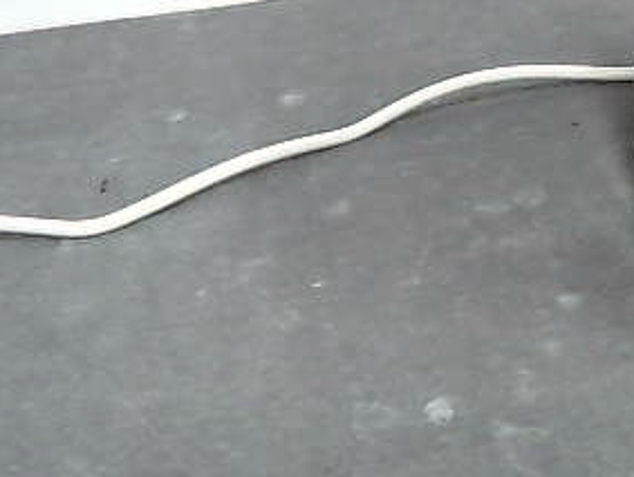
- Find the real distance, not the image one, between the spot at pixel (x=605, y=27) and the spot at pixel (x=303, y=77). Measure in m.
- Approximately 0.179 m
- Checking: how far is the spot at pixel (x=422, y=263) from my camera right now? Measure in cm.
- Approximately 40.1 cm
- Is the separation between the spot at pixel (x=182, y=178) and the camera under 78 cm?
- Yes
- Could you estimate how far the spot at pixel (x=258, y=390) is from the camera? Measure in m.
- Approximately 0.346 m
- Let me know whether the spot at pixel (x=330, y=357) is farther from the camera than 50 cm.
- No
